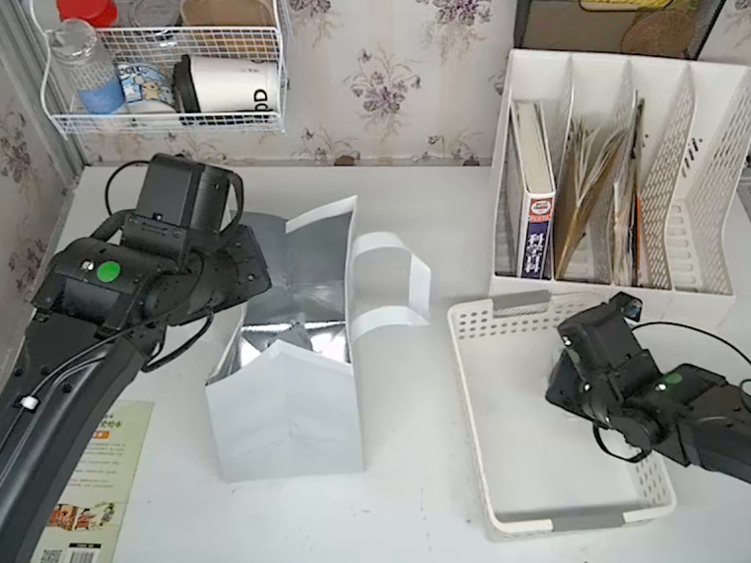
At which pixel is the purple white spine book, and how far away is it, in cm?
(532, 144), 90.8 cm
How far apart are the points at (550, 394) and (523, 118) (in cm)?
35.9
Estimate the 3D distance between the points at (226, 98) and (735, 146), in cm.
69.9
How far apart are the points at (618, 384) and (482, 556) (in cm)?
30.3
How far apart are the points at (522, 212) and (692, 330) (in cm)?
23.3
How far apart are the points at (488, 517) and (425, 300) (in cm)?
24.2
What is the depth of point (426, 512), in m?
0.861
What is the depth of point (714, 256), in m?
1.031
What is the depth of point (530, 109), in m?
0.947
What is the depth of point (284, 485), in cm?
88.9
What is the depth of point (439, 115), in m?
1.196
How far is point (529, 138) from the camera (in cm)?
90.9
